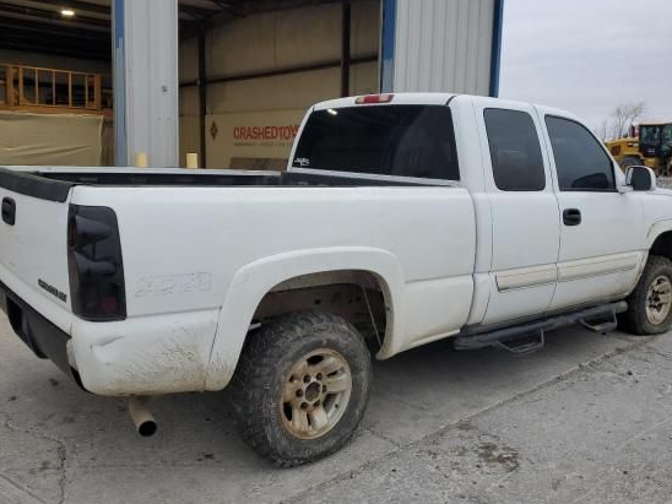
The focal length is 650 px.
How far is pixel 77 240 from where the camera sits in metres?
2.49

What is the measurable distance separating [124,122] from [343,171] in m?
3.29

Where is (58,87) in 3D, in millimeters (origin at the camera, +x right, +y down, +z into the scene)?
(-9474, -5607, 22096)

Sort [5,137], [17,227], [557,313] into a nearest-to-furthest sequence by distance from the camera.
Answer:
[17,227]
[557,313]
[5,137]

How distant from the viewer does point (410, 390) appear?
4.40 m

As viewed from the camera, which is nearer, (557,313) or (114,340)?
(114,340)

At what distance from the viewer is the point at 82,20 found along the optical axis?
18289 mm

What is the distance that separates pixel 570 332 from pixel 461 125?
2864 millimetres

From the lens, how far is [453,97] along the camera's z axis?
401 centimetres

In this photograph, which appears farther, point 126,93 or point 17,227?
point 126,93

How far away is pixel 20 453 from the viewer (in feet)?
11.0

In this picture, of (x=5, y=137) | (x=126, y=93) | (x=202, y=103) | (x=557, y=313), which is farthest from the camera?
(x=202, y=103)

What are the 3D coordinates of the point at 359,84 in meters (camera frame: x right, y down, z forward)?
(0.55, -3.86, 14.92)

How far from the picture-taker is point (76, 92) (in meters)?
22.3

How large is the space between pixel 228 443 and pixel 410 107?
233cm

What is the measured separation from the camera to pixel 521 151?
426 centimetres

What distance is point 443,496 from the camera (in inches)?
121

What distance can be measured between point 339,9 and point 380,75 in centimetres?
613

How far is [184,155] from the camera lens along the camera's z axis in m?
21.0

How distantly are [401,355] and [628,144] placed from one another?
97.2 feet

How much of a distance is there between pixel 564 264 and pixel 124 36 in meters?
4.91

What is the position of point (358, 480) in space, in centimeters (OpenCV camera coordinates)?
(11, 111, 319)

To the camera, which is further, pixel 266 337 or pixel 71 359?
pixel 266 337
